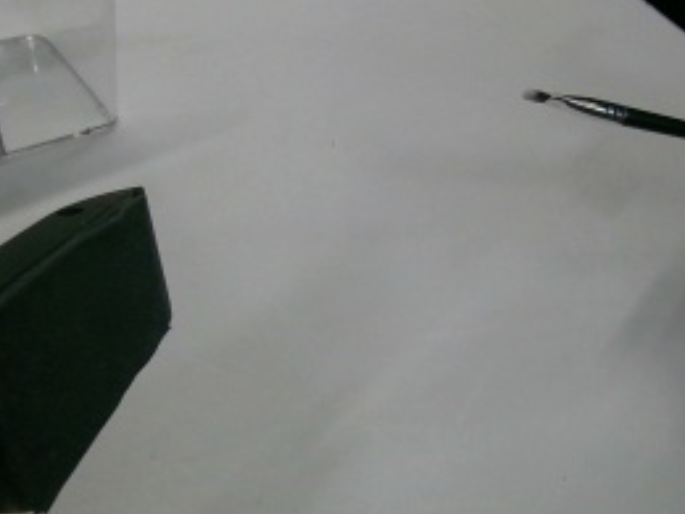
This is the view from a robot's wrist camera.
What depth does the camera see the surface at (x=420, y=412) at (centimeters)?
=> 19.8 centimeters
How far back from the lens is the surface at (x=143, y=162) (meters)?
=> 0.230 meters
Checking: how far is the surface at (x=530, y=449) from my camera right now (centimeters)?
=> 19.9 centimeters
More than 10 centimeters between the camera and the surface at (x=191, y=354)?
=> yes
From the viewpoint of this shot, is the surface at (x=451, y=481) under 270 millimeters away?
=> yes
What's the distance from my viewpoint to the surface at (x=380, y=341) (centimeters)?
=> 21.0 centimeters
